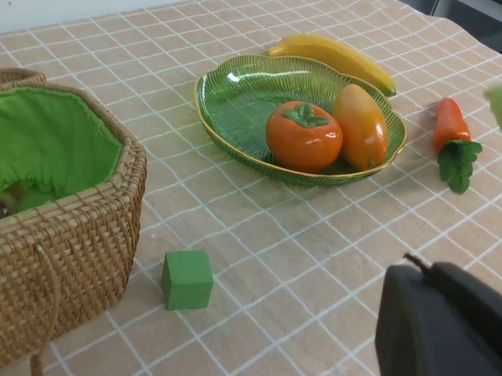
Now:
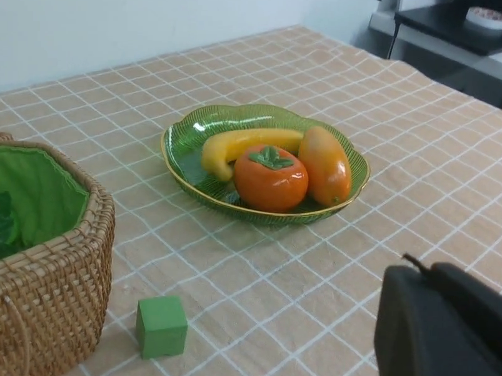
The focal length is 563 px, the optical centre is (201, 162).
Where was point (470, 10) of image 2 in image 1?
out of view
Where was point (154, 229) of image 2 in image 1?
[183, 180]
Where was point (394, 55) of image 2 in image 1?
[438, 11]
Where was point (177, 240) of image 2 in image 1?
[205, 193]
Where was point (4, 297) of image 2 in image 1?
[36, 246]
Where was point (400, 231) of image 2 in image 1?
[432, 199]
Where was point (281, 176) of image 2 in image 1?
[313, 135]
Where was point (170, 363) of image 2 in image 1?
[193, 316]
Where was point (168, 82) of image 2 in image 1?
[203, 27]
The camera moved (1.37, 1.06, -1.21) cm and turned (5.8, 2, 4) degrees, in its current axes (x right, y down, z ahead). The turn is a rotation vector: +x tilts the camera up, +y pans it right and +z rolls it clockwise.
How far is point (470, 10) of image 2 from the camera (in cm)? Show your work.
Same point in image 1: out of view, so can't triangulate
Depth ≈ 146.0 cm
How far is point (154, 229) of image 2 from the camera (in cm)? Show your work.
Same point in image 1: (183, 180)
Lens distortion: small
Without the rotation = (183, 180) rotated by (-5.8, -2, -4) degrees = (166, 239)
Parallax in x = 166 − 154 = 12 px
Pixels from centre = 166 − 201 = -35 px
Depth = (focal length × move right − pixels from centre × move ahead) ÷ parallax = (563 × 1.37 − (-35) × (-1.21)) ÷ 12 = (771.31 − 42.35) ÷ 12 = 728.96 ÷ 12 = 60.7 cm
